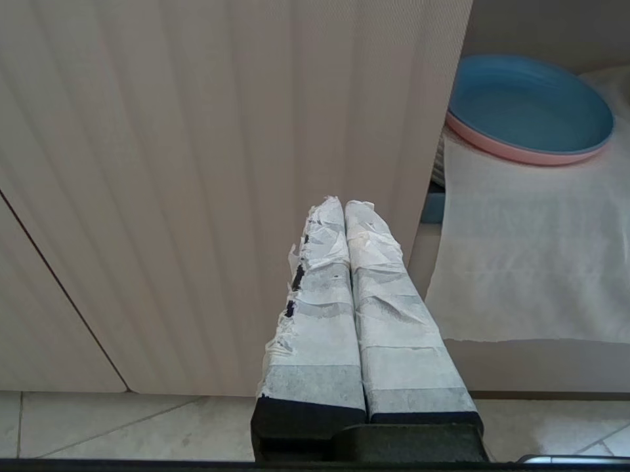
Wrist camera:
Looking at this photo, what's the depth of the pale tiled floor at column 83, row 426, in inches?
around 28.8in
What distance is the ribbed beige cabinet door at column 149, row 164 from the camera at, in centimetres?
around 37.2cm
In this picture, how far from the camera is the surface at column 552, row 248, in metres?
around 0.468m
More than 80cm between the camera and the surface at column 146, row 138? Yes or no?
no
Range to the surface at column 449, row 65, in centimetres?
around 30.9cm
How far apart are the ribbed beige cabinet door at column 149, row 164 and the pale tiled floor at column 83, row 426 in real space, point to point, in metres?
around 0.596m
